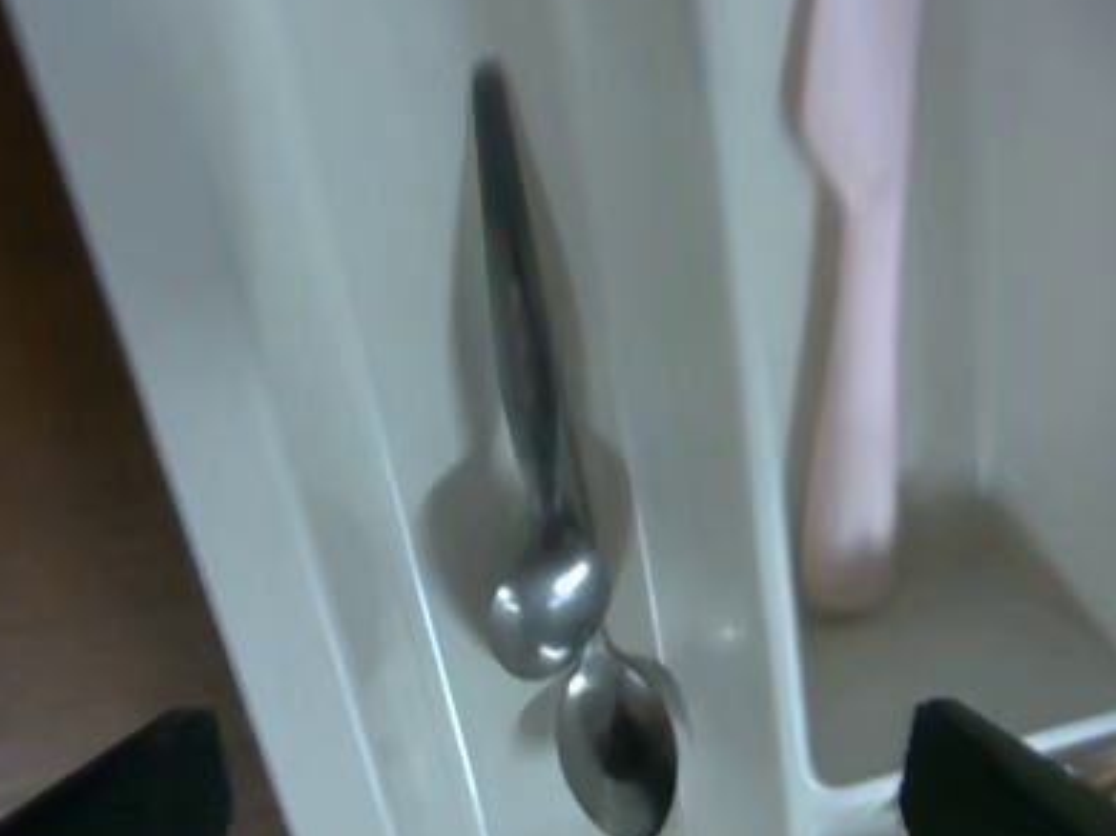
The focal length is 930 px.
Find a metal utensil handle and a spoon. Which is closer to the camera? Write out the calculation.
Metal utensil handle: at (516, 290), depth ~ 18.4 cm
Spoon: at (616, 737), depth ~ 21.9 cm
Compare the depths: 18.4 < 21.9
Closer to the camera: metal utensil handle
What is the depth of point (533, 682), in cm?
21.6
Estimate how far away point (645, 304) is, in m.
0.192
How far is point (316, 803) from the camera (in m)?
0.161
